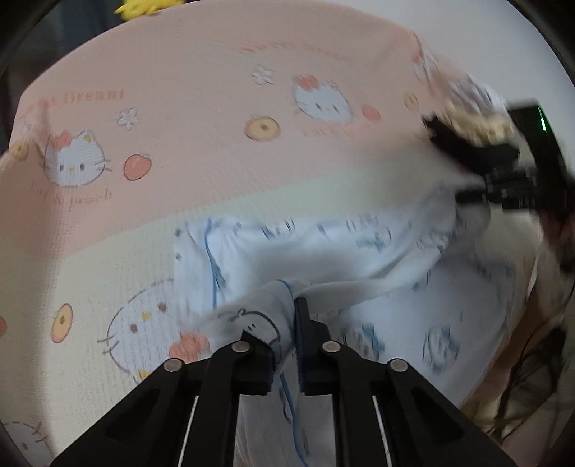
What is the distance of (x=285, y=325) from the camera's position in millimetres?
105

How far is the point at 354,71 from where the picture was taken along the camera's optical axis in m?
0.442

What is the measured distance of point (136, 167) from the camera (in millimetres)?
322

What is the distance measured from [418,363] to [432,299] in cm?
6.2

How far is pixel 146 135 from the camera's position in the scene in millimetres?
320

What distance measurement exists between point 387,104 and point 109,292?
2.436ft

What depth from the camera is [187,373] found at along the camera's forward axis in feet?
0.218

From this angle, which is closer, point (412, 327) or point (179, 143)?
point (412, 327)

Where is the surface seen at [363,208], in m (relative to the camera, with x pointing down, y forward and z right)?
(-0.048, 0.272, 0.102)

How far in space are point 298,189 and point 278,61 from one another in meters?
0.337

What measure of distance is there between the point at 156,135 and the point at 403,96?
688mm

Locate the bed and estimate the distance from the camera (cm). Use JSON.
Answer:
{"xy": [215, 161], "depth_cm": 33.7}

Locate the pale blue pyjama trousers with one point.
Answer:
[377, 251]

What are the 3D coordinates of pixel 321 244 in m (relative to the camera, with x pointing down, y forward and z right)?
(-0.001, 0.189, 0.031)

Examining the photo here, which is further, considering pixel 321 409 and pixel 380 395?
pixel 321 409

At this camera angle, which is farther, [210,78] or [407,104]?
[407,104]

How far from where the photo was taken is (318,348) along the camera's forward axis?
0.080 metres

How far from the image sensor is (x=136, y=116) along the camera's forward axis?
0.301 m

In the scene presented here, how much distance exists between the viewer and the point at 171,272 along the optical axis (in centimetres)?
20.4
